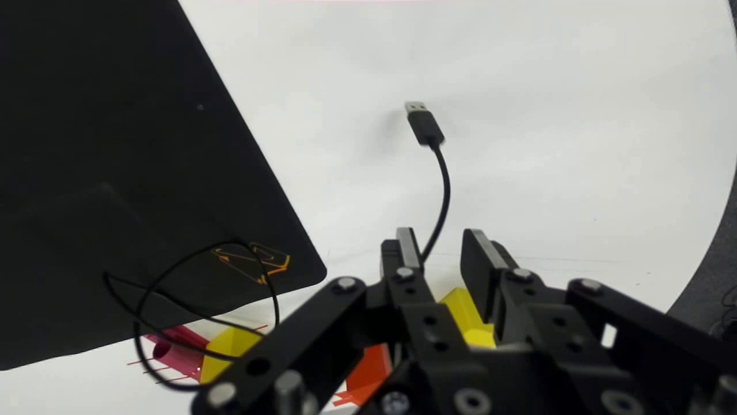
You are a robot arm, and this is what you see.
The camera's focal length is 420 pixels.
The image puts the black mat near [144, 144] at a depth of 27.6 cm.
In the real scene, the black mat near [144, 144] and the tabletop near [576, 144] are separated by 31.8 cm, point to point.
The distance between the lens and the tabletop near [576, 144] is 33.3 cm.
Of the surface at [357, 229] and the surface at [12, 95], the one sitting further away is the surface at [357, 229].
